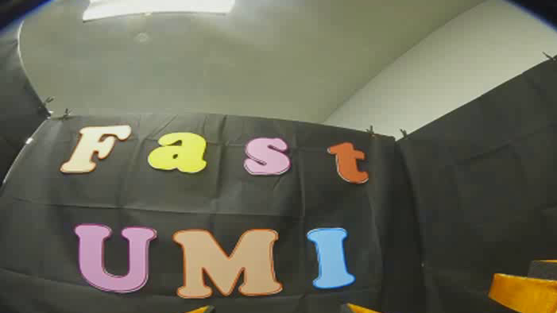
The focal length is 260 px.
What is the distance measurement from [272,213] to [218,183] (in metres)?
0.24

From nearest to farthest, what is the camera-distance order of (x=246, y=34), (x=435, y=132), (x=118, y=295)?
(x=118, y=295) → (x=435, y=132) → (x=246, y=34)

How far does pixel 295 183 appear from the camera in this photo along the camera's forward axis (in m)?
0.97

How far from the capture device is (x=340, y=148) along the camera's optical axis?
3.778ft

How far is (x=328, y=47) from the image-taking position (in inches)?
92.58

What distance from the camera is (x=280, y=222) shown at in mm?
838

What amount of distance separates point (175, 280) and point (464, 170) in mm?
1106

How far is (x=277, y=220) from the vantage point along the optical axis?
842 mm

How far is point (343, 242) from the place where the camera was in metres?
0.82

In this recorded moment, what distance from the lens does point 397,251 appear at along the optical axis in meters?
0.84

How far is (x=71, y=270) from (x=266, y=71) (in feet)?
8.77

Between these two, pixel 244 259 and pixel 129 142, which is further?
pixel 129 142

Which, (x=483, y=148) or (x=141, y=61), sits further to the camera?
(x=141, y=61)

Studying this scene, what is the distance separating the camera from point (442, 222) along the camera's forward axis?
2.535ft

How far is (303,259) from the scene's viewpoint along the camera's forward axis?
77.5 cm

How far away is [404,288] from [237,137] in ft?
3.29

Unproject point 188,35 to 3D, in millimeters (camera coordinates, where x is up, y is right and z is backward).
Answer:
(1450, -879, -2159)

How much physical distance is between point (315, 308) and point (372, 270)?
0.27 m

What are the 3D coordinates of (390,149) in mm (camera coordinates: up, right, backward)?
(62, 590, -1240)

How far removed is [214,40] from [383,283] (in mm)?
2651

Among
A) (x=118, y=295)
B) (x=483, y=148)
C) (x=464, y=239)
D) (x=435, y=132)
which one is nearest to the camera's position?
(x=118, y=295)

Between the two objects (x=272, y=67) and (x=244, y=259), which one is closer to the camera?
(x=244, y=259)

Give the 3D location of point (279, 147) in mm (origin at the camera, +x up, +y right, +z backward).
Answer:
(46, 3, -1089)
